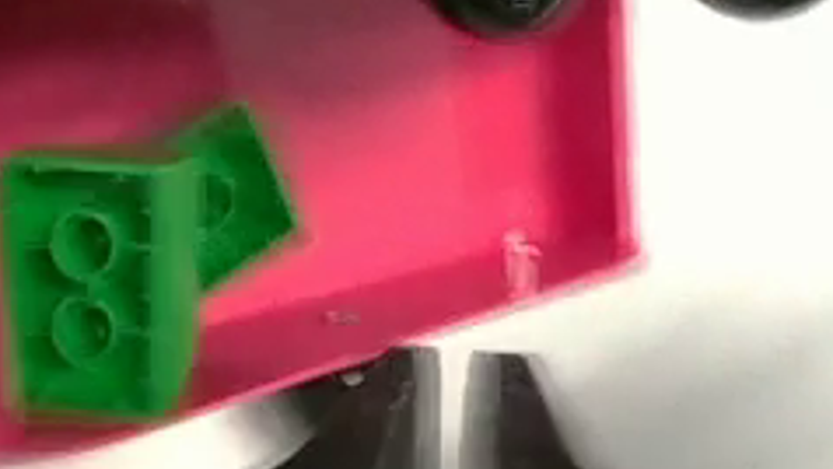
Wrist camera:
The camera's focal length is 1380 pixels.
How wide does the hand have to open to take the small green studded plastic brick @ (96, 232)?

~3.5 cm

